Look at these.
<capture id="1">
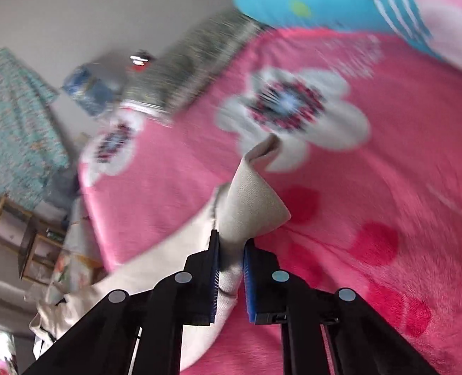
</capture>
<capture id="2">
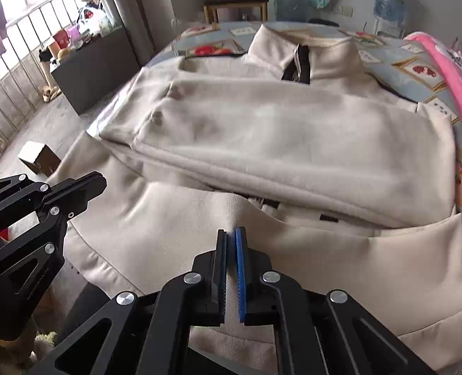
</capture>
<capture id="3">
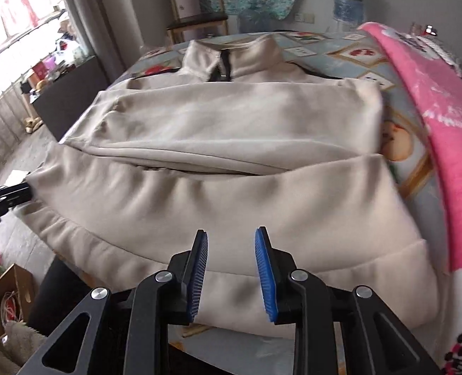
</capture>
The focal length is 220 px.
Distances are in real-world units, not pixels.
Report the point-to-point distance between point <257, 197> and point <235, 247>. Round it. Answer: About 5 cm
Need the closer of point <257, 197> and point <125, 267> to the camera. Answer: Point <125, 267>
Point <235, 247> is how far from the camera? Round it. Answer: About 16 cm
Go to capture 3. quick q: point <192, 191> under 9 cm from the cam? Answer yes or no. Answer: No
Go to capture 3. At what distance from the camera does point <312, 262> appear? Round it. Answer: About 14 cm
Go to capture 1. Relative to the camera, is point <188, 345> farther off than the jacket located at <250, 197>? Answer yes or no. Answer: Yes
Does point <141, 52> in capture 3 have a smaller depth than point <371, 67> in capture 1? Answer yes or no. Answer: No
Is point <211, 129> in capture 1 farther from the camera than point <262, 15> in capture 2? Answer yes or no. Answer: No
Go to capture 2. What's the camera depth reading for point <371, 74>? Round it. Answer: About 26 cm
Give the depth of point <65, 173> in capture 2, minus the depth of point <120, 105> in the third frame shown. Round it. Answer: -11 cm
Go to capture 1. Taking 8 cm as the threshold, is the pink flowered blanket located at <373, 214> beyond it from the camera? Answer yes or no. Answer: Yes
